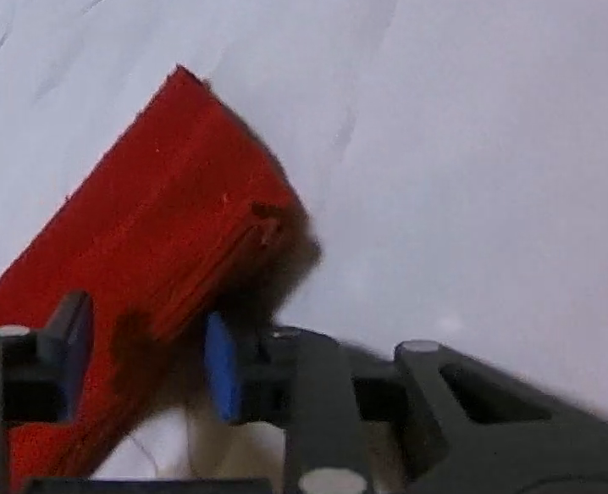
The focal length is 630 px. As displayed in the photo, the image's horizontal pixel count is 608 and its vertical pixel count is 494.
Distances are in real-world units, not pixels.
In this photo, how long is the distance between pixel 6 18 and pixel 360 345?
0.267m

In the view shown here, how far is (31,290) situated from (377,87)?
111 millimetres

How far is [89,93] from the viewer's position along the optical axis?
211mm

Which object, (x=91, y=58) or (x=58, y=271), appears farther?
(x=91, y=58)

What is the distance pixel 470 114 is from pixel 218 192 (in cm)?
6.2

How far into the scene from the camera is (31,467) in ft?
0.484

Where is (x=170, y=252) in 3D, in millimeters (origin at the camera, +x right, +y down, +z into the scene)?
(-32, 2, 151)

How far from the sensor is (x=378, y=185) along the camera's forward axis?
131 millimetres

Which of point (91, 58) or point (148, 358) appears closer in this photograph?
point (148, 358)

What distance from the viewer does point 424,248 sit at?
120 mm

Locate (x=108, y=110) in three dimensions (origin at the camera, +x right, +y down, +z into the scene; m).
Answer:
(-0.064, -0.045, 0.198)

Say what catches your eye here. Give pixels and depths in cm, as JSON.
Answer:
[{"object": "sleeve cuff", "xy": [209, 192], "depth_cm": 15.1}]

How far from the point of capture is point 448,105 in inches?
4.94

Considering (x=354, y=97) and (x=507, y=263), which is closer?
(x=507, y=263)

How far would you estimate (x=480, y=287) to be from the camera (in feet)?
0.364

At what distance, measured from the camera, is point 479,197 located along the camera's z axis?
0.116 meters

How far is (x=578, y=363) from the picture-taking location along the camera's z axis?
9.6 cm

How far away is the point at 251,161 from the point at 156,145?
3.2 centimetres
